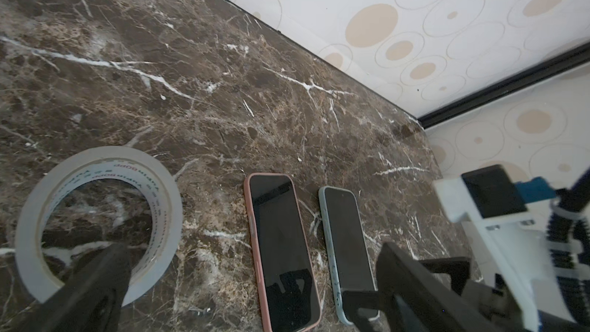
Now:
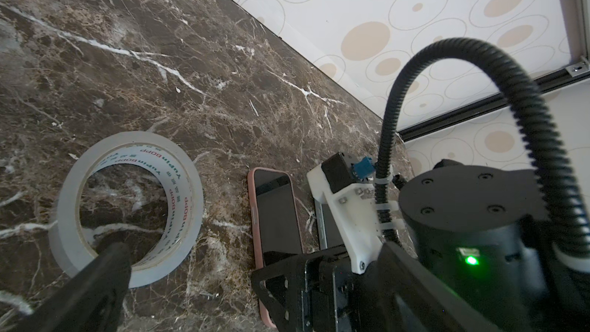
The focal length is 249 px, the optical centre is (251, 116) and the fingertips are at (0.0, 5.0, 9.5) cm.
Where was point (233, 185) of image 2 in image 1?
[226, 191]
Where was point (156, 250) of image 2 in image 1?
[138, 266]
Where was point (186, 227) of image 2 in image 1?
[163, 243]
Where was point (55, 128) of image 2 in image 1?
[30, 148]
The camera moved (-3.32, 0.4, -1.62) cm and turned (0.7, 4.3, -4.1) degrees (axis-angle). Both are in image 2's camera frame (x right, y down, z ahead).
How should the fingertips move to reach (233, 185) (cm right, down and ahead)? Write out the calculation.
Same point in image 1: (226, 191)
Lens distortion: small
Without the rotation = (226, 191) rotated by (-0.7, -4.3, 4.1) degrees = (201, 193)
Shift in x = 201 − 233 = -32 px
Pixels from centre = 201 − 251 = -50 px
Depth = (focal length × move right − pixels from centre × move ahead) / shift = (249 × (-3.32) − (-50) × (-1.62)) / (-32) = (-826.68 − 81) / (-32) = -907.68 / (-32) = 28.4 cm
Right of the camera ≈ -2.0 cm
Down from the camera ≈ 7.4 cm
From the fingertips = (right, down, depth) − fingertips = (-2.0, 7.4, 28.4) − (0.0, 5.0, 9.5) = (-2.0, 2.4, 18.9) cm
Between the fingers? no
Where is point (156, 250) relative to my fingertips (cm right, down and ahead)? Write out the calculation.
Same point in image 1: (138, 266)
Lens distortion: small
Without the rotation = (138, 266) rotated by (-0.7, -4.3, 4.1) degrees = (102, 267)
Shift in x = 102 − 156 = -54 px
Pixels from centre = 102 − 251 = -149 px
Depth = (focal length × move right − pixels from centre × move ahead) / shift = (249 × (-3.32) − (-149) × (-1.62)) / (-54) = (-826.68 − 241.38) / (-54) = -1068.06 / (-54) = 19.8 cm
Right of the camera ≈ -7.5 cm
Down from the camera ≈ 10.0 cm
From the fingertips = (right, down, depth) − fingertips = (-7.5, 10.0, 19.8) − (0.0, 5.0, 9.5) = (-7.5, 5.0, 10.3) cm
Between the fingers? no
